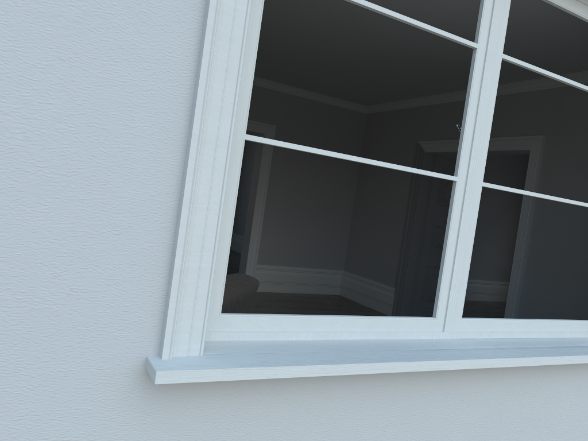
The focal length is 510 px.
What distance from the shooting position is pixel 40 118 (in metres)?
1.27

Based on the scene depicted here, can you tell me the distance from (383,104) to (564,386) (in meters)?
5.07

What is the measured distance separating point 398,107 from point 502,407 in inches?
199

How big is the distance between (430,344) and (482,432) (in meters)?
0.49

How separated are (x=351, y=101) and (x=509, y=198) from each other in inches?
147

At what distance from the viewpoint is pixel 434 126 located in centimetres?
609

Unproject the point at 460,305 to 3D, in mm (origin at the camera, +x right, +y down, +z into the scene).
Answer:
(728, 387, 2223)

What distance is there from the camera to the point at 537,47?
13.2 feet

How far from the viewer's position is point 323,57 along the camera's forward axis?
16.9 feet

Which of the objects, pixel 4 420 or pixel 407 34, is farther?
pixel 407 34

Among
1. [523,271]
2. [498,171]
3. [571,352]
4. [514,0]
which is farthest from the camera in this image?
[498,171]

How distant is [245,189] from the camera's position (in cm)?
1097

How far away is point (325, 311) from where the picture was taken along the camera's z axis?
20.1 feet

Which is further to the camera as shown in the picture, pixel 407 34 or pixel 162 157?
pixel 407 34

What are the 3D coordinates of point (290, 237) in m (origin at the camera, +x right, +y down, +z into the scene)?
(-0.05, 0.28, 6.95)

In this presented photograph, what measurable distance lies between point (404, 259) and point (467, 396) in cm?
424

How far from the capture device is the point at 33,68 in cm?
125

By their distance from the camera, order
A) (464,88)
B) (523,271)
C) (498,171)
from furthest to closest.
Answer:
(498,171) > (464,88) > (523,271)

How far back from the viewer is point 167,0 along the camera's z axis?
138 centimetres

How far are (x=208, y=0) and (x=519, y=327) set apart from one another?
2.00 m

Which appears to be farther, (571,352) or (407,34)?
(407,34)

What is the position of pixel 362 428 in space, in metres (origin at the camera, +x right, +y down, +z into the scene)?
(0.25, 0.77, 1.85)

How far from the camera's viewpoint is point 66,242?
1.32 meters
